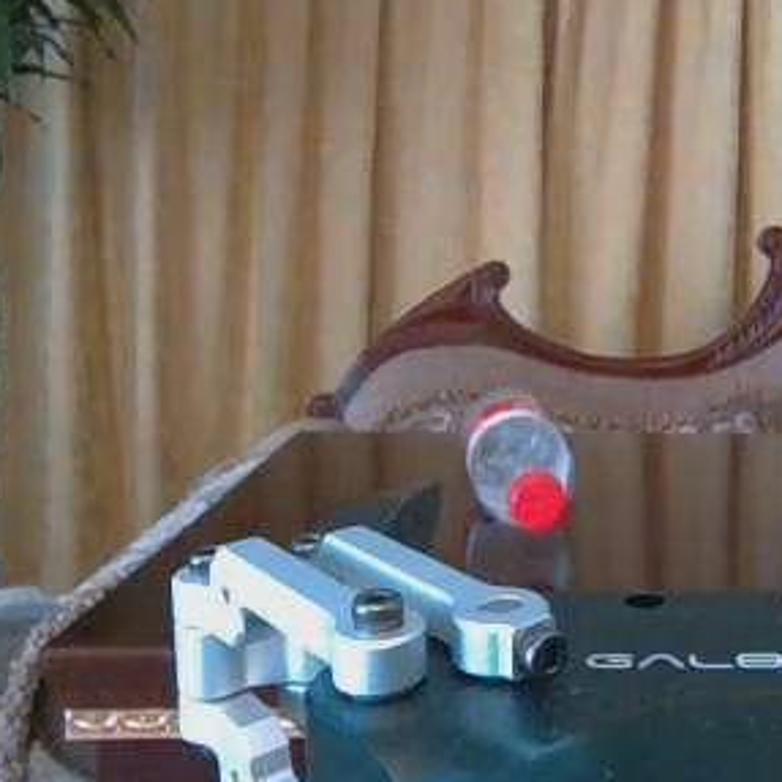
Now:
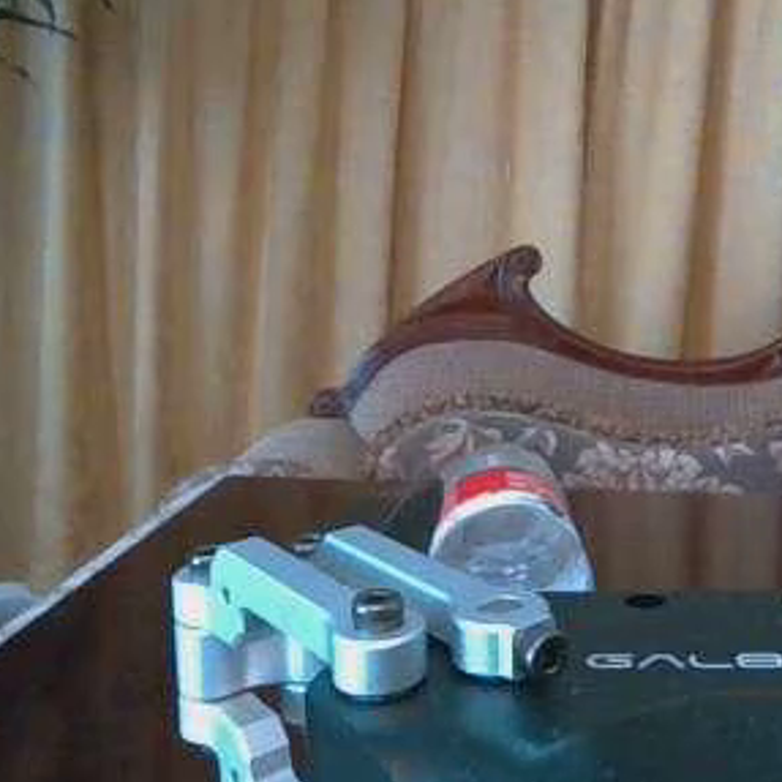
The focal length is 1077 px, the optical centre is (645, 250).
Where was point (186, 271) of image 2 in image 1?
[182, 293]
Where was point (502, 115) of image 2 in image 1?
[468, 144]
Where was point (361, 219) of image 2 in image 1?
[341, 241]
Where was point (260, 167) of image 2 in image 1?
[248, 197]
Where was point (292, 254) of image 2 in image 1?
[280, 275]
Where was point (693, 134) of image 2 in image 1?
[641, 158]
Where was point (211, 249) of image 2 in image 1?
[204, 272]
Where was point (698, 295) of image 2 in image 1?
[650, 302]
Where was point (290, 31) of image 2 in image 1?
[273, 72]
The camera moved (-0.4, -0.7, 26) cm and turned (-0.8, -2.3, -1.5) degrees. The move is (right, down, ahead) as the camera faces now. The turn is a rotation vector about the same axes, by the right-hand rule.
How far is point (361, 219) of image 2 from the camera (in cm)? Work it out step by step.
In image 1: (341, 241)
Lens distortion: small
With the camera's turn undone = (341, 241) rotated by (0.8, 2.3, 1.5) degrees = (388, 219)
Shift in x = 388 - 361 = 27 px
Pixels from centre = 388 - 645 = -257 px
Depth = (focal length * move right - pixels from centre * move ahead) / shift = (1077 * (-0.4) - (-257) * 26) / 27 = (-430.8 - (-6682)) / 27 = 6251.2 / 27 = 231.5 cm
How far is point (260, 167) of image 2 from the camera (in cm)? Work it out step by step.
In image 1: (248, 197)
Lens distortion: small
With the camera's turn undone = (248, 197) rotated by (0.8, 2.3, 1.5) degrees = (298, 173)
Shift in x = 298 - 260 = 38 px
Pixels from centre = 298 - 645 = -347 px
Depth = (focal length * move right - pixels from centre * move ahead) / shift = (1077 * (-0.4) - (-347) * 26) / 38 = (-430.8 - (-9022)) / 38 = 8591.2 / 38 = 226.1 cm
